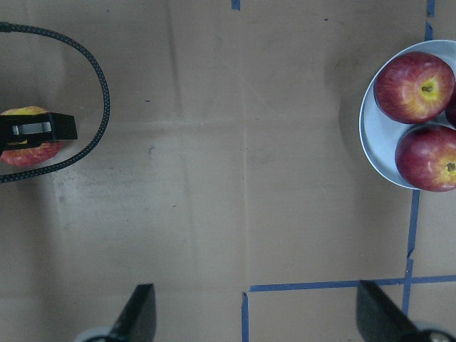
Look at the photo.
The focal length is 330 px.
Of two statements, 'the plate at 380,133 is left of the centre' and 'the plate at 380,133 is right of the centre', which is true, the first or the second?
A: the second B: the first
A
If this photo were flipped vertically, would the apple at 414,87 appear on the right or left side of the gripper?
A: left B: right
B
